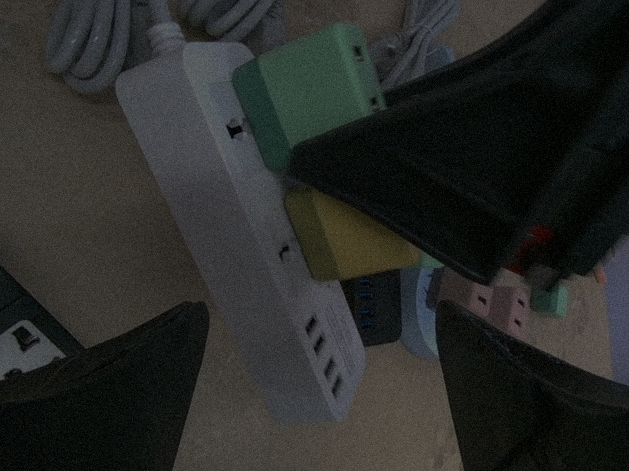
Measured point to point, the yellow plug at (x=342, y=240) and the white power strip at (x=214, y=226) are 4.9 centimeters apart.
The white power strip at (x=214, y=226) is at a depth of 15.4 centimeters.
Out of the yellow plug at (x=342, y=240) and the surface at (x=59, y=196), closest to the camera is the yellow plug at (x=342, y=240).
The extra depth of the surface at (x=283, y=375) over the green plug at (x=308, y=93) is 3.2 centimeters.
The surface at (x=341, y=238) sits 16.6 centimeters from the camera.
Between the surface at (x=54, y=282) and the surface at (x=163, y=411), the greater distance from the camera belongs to the surface at (x=54, y=282).
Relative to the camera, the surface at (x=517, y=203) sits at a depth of 12.2 centimeters.
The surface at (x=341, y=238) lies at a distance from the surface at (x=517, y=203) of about 6.7 centimeters.
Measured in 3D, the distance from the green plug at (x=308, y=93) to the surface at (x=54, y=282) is 16.9 centimeters.
